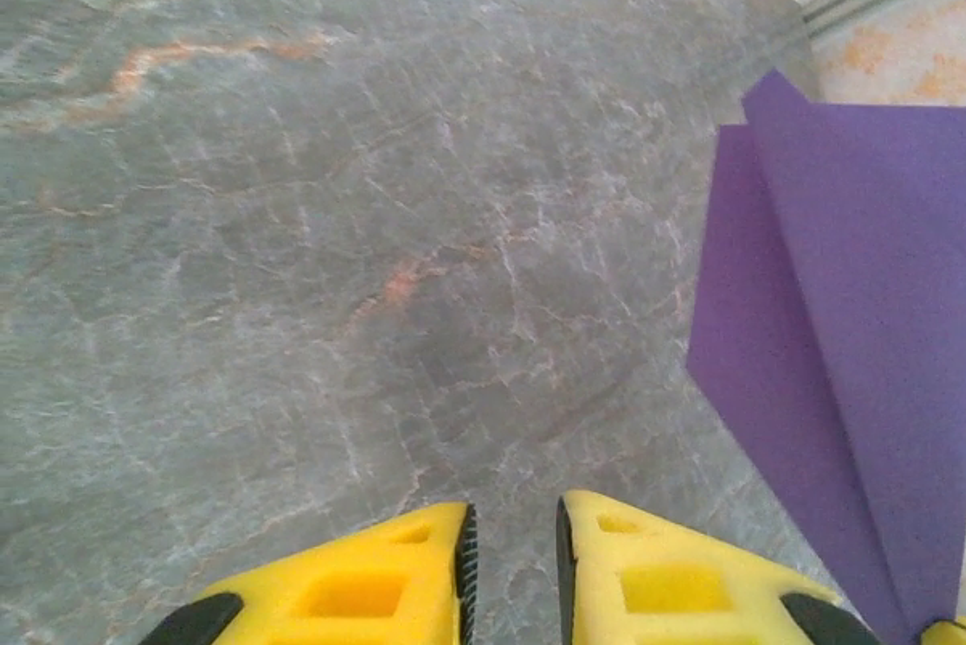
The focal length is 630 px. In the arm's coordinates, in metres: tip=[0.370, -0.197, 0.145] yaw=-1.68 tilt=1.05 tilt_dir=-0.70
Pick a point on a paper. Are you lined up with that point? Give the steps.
Paper: at (847, 287)
Spot straight below the gripper: (209, 527)
Error right in the picture ≈ 0.134 m
Error up in the picture ≈ 0.069 m
Picture right, in the arm's axes = (cos(yaw), sin(yaw)) = (cos(-1.68), sin(-1.68)) = (-0.109, -0.994)
Picture up, in the arm's axes = (-sin(yaw), cos(yaw)) = (0.994, -0.109)
Move = error right × picture right + error up × picture up = 0.134 × (-0.109, -0.994) + 0.069 × (0.994, -0.109) = (0.054, -0.141) m
New position = tip + move = (0.370, -0.197) + (0.054, -0.141) = (0.424, -0.338) m
Distance to move = √(0.054² + (-0.141)²) = 0.151 m
Lined up (within 0.02 m)? 0.151 ≥ 0.02, so no
